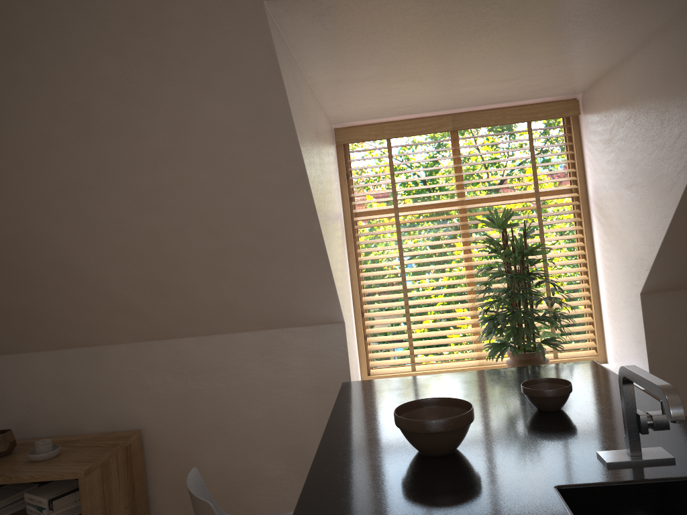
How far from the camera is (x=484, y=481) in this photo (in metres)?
1.32

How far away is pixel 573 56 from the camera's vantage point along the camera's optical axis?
8.63ft

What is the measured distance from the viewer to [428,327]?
11.6 ft

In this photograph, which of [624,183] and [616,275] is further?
[616,275]

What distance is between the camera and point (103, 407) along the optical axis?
313 centimetres

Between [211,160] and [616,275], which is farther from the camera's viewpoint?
[616,275]

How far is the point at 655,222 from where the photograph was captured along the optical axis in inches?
104

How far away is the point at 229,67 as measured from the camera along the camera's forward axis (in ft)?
6.14

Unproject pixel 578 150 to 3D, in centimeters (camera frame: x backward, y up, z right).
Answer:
(-352, 48, 139)

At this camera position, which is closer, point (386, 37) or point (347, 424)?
point (347, 424)

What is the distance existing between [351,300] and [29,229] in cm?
181

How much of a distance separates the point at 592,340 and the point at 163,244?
2537 mm

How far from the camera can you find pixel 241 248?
255cm

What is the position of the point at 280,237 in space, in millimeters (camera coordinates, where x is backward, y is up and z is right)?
(-2502, -20, -264)

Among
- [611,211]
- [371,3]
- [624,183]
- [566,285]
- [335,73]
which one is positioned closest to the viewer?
[371,3]

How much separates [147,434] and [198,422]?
0.92ft

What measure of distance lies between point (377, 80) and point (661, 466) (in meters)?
1.91

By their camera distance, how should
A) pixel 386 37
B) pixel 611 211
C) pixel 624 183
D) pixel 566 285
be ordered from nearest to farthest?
1. pixel 386 37
2. pixel 624 183
3. pixel 611 211
4. pixel 566 285

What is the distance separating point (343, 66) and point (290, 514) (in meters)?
1.67

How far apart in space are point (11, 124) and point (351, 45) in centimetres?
121

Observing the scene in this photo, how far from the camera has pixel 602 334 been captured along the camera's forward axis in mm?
3493

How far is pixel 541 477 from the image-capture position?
1307 millimetres

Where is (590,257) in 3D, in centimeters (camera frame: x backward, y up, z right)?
(-351, -15, 146)
